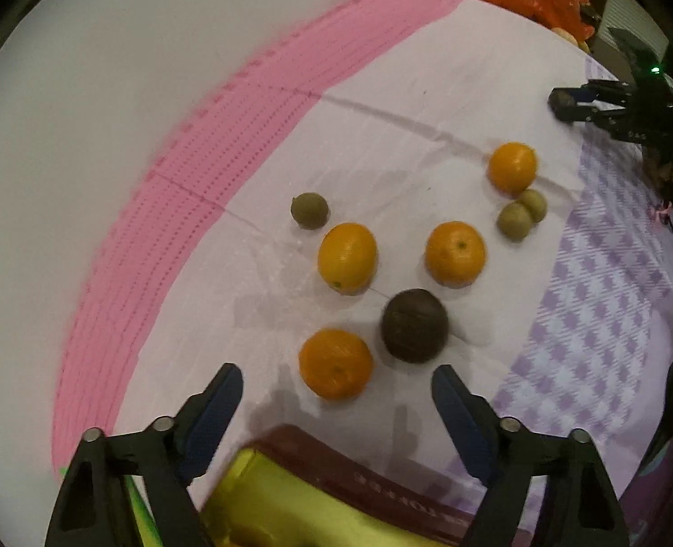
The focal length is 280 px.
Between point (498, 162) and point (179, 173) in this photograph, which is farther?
point (179, 173)

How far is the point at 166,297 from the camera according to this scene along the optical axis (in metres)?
0.203

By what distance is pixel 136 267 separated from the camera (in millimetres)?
219

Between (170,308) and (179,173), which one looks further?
(179,173)

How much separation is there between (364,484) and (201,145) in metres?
0.322

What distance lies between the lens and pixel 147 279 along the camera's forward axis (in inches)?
8.36

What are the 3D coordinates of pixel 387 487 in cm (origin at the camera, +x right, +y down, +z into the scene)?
(3.0, 12.4, 12.4)

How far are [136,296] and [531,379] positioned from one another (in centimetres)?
32.7

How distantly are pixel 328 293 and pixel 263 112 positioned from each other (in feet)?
0.657

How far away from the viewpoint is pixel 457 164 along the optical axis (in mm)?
188

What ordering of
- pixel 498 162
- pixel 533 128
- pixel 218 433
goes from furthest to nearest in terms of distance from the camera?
pixel 533 128 > pixel 498 162 > pixel 218 433

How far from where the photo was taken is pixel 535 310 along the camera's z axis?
15.0 cm

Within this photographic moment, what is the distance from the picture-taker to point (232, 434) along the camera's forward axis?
0.163 metres

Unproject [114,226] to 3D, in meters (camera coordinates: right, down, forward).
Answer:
(-0.259, -0.060, 0.243)

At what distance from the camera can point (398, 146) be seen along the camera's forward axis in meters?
0.201

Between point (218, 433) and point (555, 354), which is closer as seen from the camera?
point (218, 433)

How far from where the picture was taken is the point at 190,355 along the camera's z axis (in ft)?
0.607

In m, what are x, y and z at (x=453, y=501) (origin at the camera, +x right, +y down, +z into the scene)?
(0.078, 0.149, 0.124)

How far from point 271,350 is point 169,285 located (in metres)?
0.111

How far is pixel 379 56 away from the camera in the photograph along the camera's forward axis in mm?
244

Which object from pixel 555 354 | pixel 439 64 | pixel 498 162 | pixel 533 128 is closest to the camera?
pixel 555 354

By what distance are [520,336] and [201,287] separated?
0.761 ft

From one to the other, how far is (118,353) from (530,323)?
1.142 feet
